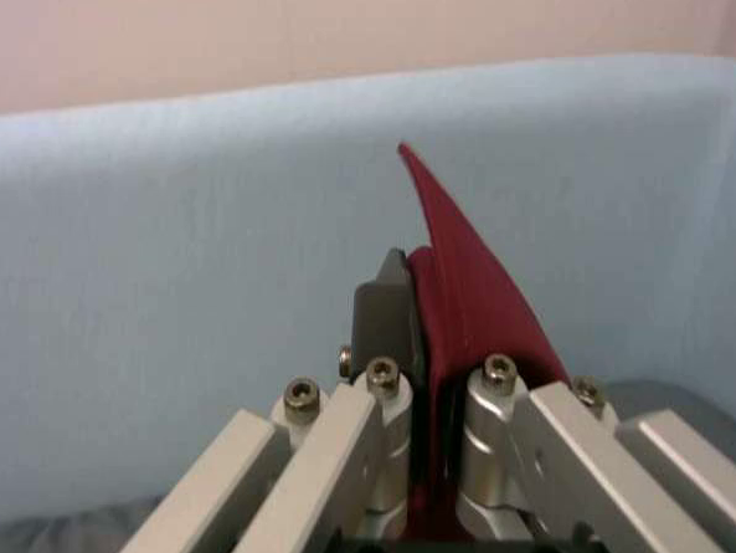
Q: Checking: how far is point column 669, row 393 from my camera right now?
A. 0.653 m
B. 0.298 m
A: A. 0.653 m
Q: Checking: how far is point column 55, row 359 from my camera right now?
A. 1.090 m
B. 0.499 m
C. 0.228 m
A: B. 0.499 m
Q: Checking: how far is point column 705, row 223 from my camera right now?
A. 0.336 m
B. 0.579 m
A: B. 0.579 m
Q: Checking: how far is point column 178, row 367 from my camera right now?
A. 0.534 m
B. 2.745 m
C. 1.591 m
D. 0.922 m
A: A. 0.534 m
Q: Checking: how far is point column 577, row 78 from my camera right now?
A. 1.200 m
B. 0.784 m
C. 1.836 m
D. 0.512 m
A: D. 0.512 m
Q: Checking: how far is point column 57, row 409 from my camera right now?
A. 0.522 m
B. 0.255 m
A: A. 0.522 m
